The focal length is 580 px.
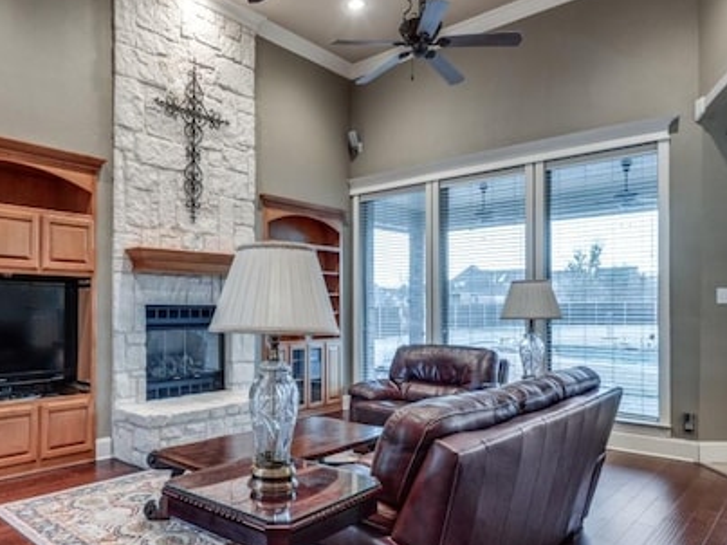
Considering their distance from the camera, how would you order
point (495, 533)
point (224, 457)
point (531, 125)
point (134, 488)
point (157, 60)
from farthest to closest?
point (531, 125) → point (157, 60) → point (134, 488) → point (224, 457) → point (495, 533)

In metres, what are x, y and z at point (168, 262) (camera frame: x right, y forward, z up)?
(-1.71, 4.90, 0.09)

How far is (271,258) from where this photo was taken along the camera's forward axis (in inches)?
70.7

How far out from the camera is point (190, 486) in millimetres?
1816

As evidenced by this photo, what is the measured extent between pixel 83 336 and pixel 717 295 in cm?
527

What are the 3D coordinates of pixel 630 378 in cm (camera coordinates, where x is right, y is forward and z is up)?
(235, 556, -96)

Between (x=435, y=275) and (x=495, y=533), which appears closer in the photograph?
(x=495, y=533)

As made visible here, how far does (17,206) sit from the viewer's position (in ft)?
13.5

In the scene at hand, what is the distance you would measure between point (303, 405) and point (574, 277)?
3.12 m

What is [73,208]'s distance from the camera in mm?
4625

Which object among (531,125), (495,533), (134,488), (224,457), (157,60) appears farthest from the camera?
(531,125)

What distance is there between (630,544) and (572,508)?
480 millimetres

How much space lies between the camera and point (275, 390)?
1.80 metres

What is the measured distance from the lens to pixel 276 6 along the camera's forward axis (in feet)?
20.1

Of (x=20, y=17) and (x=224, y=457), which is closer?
(x=224, y=457)

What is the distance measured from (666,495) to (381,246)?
4126 millimetres

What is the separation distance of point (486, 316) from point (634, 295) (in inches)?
55.9

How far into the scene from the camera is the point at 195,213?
548cm

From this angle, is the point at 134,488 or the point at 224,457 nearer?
the point at 224,457

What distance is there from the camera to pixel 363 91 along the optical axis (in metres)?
7.61

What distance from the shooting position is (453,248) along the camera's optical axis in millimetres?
6752

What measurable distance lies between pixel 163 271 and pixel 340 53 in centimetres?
381

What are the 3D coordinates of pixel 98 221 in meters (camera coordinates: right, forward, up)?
(-2.23, 4.63, 0.43)
